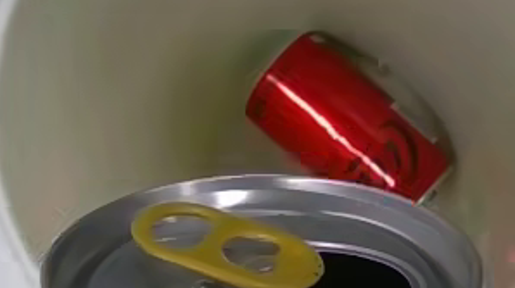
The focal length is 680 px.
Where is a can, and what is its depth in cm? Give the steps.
Location: (329, 106)
Endpoints: (275, 60), (431, 196)
Apparent size = √((431 - 275)² + (196 - 60)²) = 207 px
Real size ≈ 11.8 cm
Distance = focal length × real size / apparent size = 680 × 11.8 / 207 = 38.8 cm
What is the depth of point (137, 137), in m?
0.34
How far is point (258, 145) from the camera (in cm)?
44.7
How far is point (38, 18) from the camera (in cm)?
24.8
